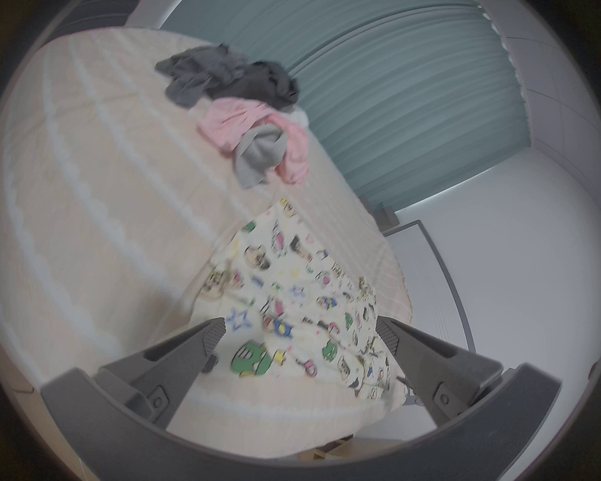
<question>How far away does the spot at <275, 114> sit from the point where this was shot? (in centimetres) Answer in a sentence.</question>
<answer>Measured from the camera, the spot at <275, 114> is 30.0cm away.</answer>
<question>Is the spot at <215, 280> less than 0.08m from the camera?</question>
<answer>no</answer>
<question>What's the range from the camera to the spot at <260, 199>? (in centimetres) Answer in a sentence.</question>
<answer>Looking through the camera, the spot at <260, 199> is about 29.0cm away.</answer>
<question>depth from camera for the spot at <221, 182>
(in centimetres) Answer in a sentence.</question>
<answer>The camera is separated from the spot at <221, 182> by 22.9cm.</answer>
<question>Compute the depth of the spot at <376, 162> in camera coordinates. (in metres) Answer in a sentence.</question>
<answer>The distance from the camera to the spot at <376, 162> is 1.371m.</answer>
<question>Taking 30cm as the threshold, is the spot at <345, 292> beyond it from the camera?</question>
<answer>yes</answer>
